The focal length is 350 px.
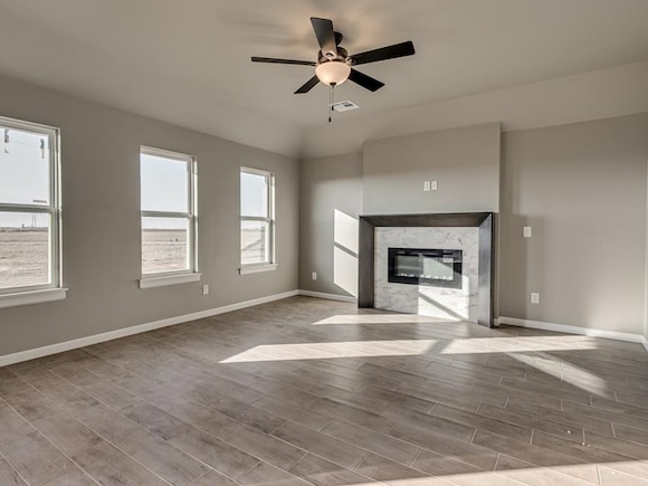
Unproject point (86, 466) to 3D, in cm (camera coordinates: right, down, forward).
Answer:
(-126, 118, 185)

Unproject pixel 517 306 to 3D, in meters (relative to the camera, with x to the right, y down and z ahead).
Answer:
(2.54, 0.83, 4.70)

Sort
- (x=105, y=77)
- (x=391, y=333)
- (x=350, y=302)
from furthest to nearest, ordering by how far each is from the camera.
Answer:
1. (x=350, y=302)
2. (x=391, y=333)
3. (x=105, y=77)

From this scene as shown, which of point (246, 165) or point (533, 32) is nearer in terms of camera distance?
point (533, 32)

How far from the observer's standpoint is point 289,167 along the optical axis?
6.43 m

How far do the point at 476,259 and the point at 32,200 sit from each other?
16.8 ft

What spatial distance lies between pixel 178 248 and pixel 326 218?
105 inches

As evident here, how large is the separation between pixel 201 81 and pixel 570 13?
347 cm

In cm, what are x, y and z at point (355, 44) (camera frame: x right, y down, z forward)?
(28, -177, 310)

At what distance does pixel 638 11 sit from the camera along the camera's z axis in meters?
2.67

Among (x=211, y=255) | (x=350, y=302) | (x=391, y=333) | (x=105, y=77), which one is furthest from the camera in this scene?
(x=350, y=302)

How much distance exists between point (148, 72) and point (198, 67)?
1.87 ft

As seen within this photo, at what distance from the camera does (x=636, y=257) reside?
13.2 feet

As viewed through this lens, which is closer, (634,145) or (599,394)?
(599,394)

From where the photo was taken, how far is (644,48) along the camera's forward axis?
10.6ft

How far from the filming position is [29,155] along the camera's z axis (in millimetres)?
3288

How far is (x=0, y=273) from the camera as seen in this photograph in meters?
3.15

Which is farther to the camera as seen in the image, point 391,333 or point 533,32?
point 391,333

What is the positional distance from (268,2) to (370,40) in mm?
956

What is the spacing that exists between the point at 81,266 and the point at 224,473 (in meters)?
2.87

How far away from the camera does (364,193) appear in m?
5.68

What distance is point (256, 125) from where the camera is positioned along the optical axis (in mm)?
5308

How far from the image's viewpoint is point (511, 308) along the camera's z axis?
4751 mm
